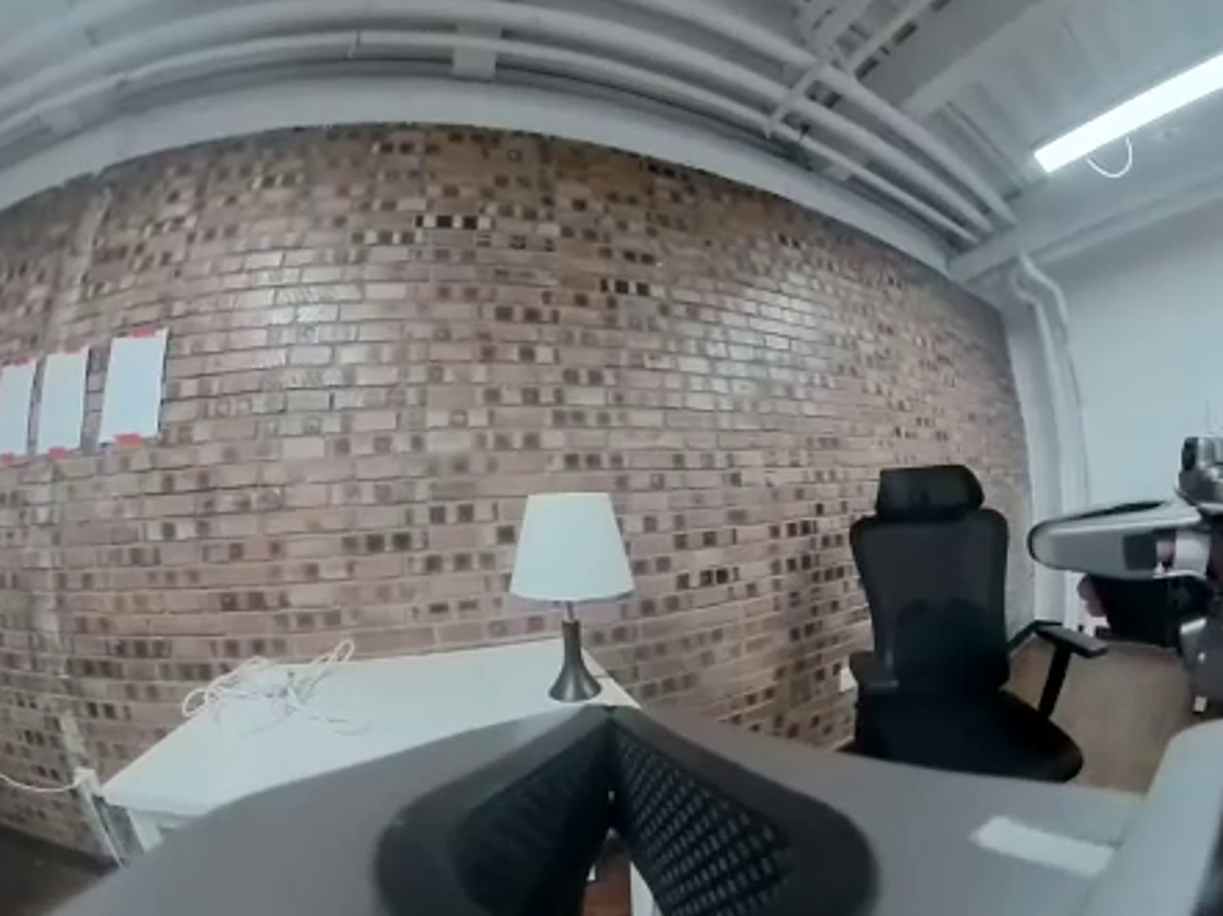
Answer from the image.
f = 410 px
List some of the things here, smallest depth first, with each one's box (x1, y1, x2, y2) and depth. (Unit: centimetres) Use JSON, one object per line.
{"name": "white table lamp", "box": [509, 493, 634, 703], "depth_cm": 65.5}
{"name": "white cable", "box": [183, 639, 362, 733], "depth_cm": 68.0}
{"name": "black office chair", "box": [849, 465, 1107, 783], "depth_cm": 109.2}

